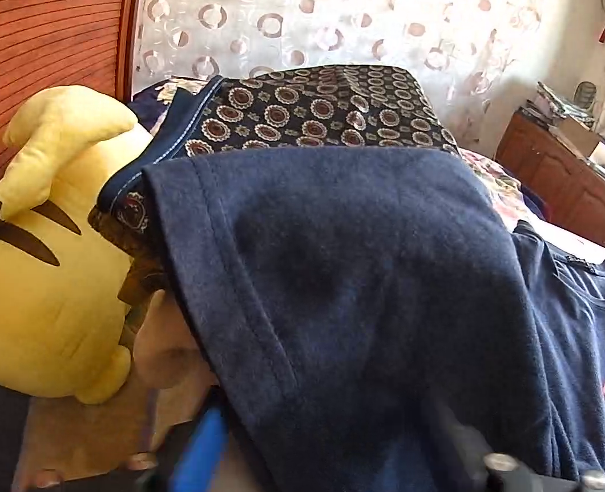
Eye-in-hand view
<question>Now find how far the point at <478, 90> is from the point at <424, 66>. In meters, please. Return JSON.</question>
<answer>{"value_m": 0.359}</answer>
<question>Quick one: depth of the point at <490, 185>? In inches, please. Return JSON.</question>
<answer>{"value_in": 45.4}</answer>
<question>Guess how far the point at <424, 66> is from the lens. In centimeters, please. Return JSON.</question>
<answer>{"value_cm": 174.9}</answer>
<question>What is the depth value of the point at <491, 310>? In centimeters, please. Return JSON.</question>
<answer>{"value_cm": 11.4}</answer>
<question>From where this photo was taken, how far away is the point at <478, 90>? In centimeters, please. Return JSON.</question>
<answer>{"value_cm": 177.6}</answer>
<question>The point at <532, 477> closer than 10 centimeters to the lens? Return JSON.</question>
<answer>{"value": true}</answer>
